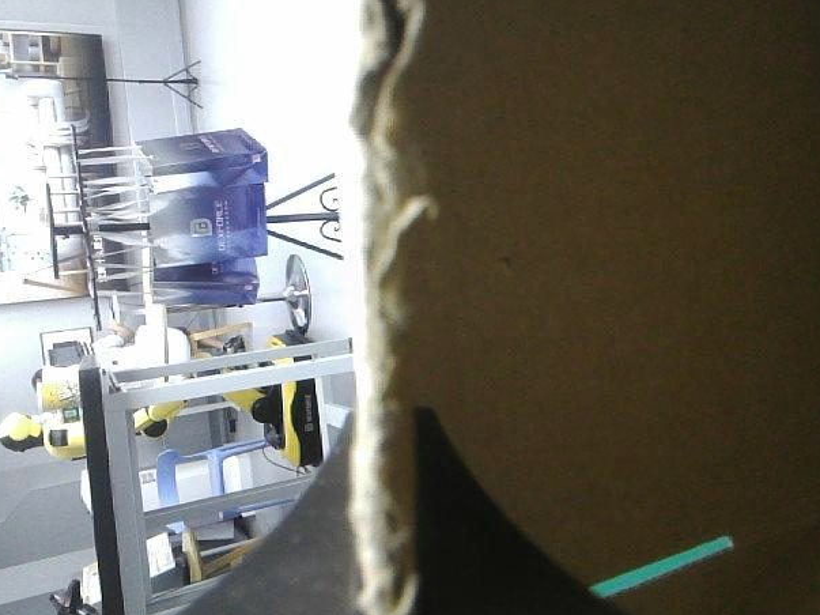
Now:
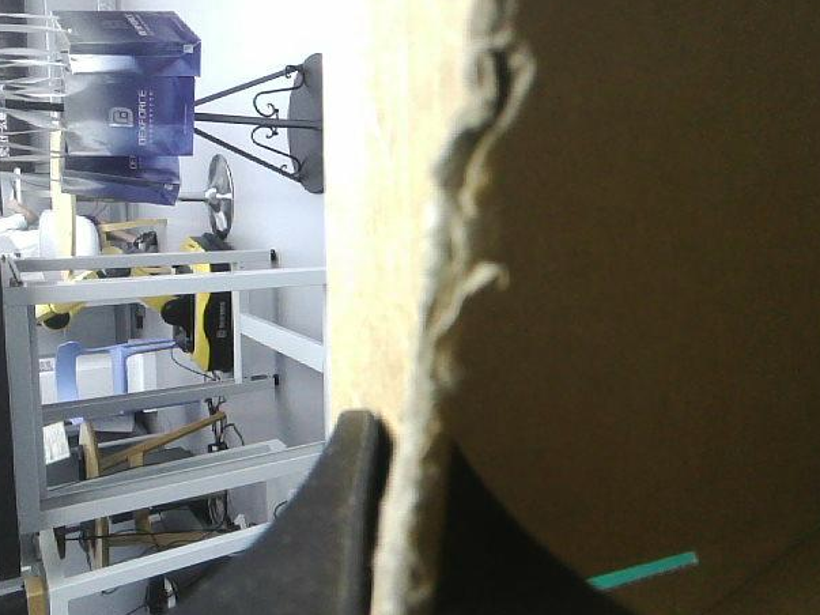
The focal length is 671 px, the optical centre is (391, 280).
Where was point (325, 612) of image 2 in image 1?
on the gripper
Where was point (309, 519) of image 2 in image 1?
on the gripper
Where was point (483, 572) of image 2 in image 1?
on the gripper
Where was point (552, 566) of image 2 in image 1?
on the gripper
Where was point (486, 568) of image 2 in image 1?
on the gripper
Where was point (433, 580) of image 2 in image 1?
on the gripper
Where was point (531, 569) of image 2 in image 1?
on the gripper
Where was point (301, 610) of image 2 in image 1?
on the gripper
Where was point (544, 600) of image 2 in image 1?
on the gripper
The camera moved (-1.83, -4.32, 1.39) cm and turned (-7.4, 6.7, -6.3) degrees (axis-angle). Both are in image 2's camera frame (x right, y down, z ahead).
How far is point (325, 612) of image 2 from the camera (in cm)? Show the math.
In image 1: it moves with the camera, so can't triangulate
Estimated depth ≈ 6.2 cm
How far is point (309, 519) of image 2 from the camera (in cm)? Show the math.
In image 1: it moves with the camera, so can't triangulate
Estimated depth ≈ 8.1 cm
